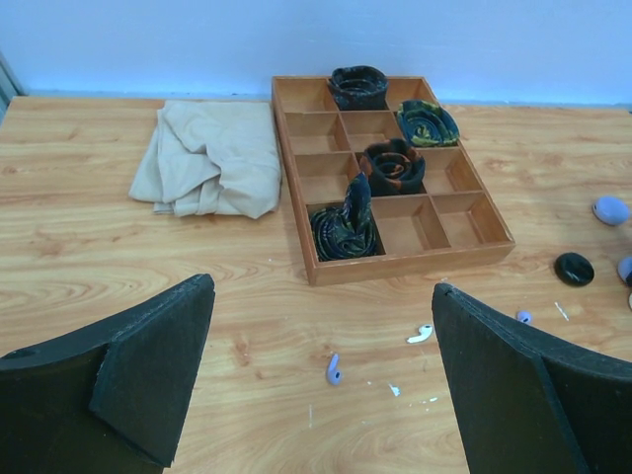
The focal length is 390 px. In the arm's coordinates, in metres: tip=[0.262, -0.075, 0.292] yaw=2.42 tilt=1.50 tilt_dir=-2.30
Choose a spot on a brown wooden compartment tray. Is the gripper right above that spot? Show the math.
Brown wooden compartment tray: pixel (435, 216)
Where the gripper would land: (286, 426)
Error right in the picture ≈ 0.171 m
Error up in the picture ≈ 0.243 m
Picture right, in the arm's axes = (cos(yaw), sin(yaw)) = (cos(2.42), sin(2.42)) = (-0.751, 0.661)
Picture up, in the arm's axes = (-sin(yaw), cos(yaw)) = (-0.661, -0.751)
Move = error right × picture right + error up × picture up = 0.171 × (-0.751, 0.661) + 0.243 × (-0.661, -0.751) = (-0.289, -0.069) m
Target = tip + move = (0.262, -0.075) + (-0.289, -0.069) = (-0.027, -0.144) m
Distance to move = √((-0.289)² + (-0.069)²) = 0.297 m
Lined up (within 0.02 m)? 0.297 ≥ 0.02, so no
